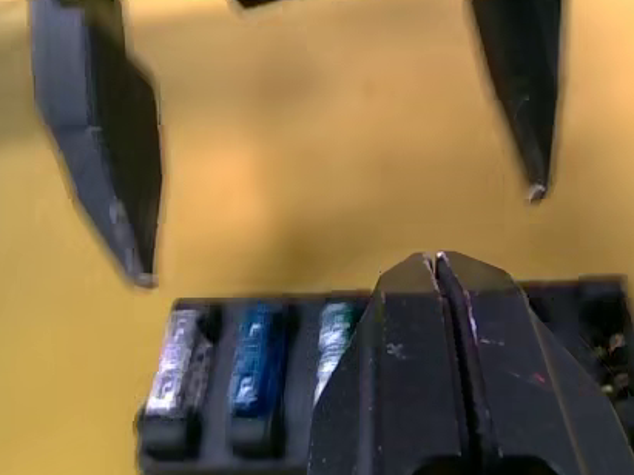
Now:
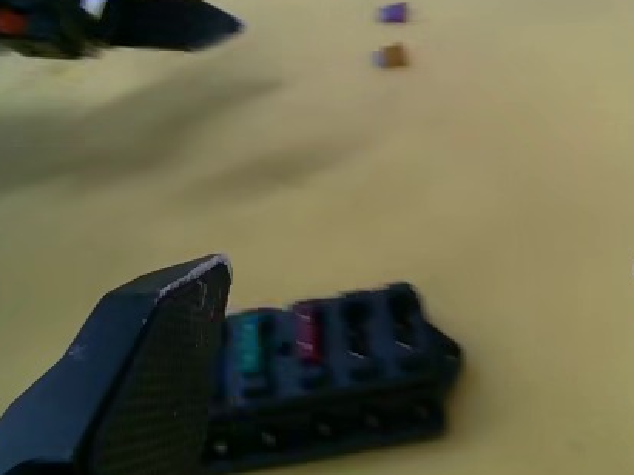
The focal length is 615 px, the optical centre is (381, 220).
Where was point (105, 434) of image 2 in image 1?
on the gripper
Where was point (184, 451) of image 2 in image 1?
on the gripper
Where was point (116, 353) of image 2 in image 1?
on the gripper
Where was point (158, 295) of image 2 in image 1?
on the gripper
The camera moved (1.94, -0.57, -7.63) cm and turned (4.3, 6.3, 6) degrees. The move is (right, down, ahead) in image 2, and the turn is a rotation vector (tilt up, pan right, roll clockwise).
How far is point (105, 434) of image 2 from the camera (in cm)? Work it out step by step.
Same point in image 1: it moves with the camera, so can't triangulate
Estimated depth ≈ 6.0 cm
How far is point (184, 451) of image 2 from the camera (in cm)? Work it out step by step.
Same point in image 1: it moves with the camera, so can't triangulate
Estimated depth ≈ 8.0 cm
